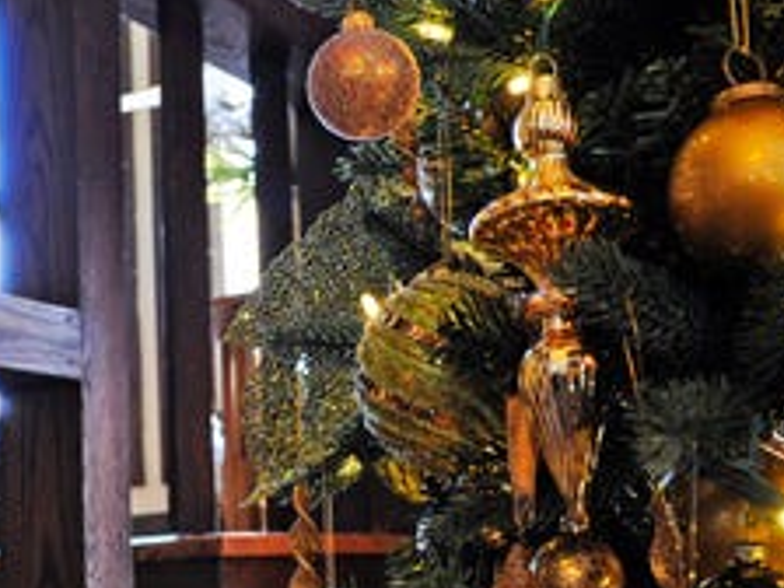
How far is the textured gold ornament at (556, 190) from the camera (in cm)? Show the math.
Edge pixels: (556, 71), (484, 252)
Real span: about 9.0 cm
Span in pixels = sqrt((556 - 484)^2 + (252 - 71)^2) = 195 px
Focal length: about 1150 px
Depth = focal length * real span / span in pixels = 1150 * 9.0 / 195 = 53.1 cm
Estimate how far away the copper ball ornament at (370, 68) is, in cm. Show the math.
Edge pixels: (361, 10), (361, 143)
Real span: about 8.5 cm
Span in pixels = 143 - 10 = 133 px
Depth = focal length * real span / span in pixels = 1150 * 8.5 / 133 = 73.5 cm
